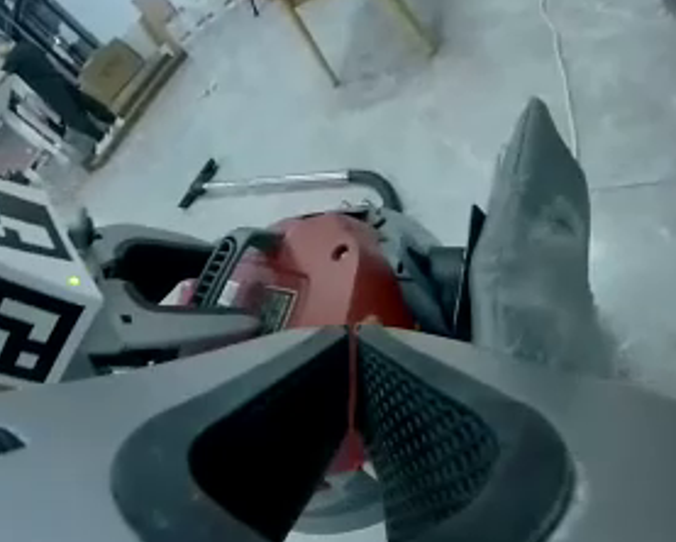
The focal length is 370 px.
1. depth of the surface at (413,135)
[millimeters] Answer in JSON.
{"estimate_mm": 891}
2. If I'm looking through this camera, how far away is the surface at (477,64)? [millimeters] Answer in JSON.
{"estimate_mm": 844}
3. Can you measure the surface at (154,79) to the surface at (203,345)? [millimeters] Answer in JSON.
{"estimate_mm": 4770}
